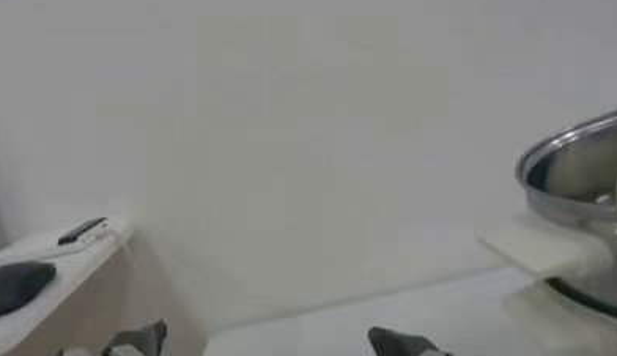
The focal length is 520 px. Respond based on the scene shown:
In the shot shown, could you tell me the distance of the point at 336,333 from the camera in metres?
0.69

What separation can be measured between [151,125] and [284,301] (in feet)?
1.07

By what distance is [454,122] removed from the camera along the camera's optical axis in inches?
28.06

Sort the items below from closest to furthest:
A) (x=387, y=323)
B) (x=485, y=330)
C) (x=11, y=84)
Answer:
(x=485, y=330) < (x=387, y=323) < (x=11, y=84)

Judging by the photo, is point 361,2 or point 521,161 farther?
point 361,2

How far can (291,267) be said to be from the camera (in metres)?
0.76

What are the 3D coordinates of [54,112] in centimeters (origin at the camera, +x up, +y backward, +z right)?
(9.8, -73.9, -37.9)

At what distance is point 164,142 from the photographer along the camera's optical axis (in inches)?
29.07

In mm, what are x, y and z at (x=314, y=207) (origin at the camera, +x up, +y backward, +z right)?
(-42, -745, 6)

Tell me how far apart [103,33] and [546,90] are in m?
0.60

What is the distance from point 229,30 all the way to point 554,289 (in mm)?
509

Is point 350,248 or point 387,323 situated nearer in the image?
point 387,323

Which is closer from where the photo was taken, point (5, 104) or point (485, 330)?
point (485, 330)

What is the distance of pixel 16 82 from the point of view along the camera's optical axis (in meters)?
0.73

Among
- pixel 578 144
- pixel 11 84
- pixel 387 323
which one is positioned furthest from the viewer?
pixel 11 84

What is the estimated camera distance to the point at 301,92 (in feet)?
2.35

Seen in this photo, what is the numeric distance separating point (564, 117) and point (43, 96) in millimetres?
719

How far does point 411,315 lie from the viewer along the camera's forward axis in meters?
0.68

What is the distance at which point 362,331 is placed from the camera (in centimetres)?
67.7

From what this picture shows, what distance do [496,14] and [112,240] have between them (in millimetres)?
577

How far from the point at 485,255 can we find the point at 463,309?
4.28 inches

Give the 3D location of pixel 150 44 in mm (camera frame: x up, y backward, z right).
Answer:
(186, -714, -222)

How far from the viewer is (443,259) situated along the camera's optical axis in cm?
74.8
